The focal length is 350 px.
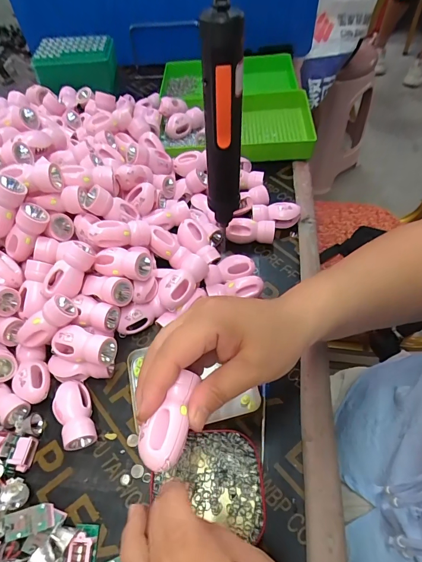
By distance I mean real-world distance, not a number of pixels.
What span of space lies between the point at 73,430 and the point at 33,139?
34.8 cm

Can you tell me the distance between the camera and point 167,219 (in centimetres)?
44.8

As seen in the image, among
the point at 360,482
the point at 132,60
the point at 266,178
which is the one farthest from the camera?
the point at 132,60

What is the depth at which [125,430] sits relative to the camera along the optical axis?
1.096 feet

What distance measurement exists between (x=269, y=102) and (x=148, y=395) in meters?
0.594

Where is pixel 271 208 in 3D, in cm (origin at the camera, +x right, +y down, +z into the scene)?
(8.2, -9.6, 48.8)

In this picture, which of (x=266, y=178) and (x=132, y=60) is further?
(x=132, y=60)

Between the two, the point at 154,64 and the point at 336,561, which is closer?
the point at 336,561

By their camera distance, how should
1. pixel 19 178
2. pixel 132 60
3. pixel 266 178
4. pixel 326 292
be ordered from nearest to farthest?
pixel 326 292, pixel 19 178, pixel 266 178, pixel 132 60

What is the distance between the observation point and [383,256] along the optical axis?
329mm

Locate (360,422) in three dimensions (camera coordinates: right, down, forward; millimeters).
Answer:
(161, 154, 368)

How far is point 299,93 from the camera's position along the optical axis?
626mm

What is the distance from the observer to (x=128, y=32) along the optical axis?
76.6 centimetres

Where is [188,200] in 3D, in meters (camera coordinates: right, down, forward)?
(-0.033, -0.113, 0.517)

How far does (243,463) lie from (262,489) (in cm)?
2.7

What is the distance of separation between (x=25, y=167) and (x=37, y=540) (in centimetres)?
35.7

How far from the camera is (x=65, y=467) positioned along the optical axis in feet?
1.033

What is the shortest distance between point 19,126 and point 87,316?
28.8 centimetres

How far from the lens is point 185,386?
0.240 meters

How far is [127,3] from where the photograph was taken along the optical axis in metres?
0.686

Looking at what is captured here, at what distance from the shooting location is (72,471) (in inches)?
12.30

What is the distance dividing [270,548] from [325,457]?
0.088 metres

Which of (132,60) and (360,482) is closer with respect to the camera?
(360,482)
